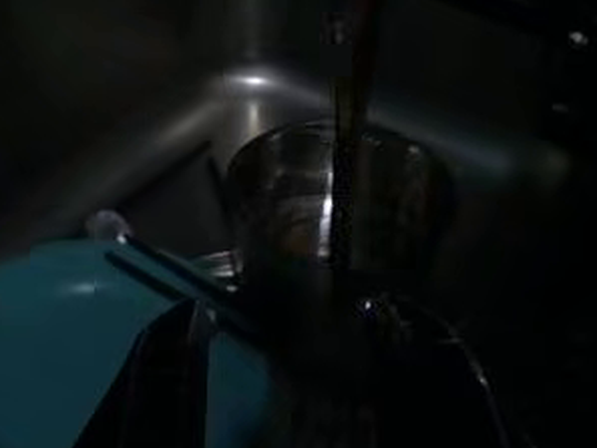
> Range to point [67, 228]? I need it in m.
0.556 meters
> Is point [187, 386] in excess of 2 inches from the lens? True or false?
True
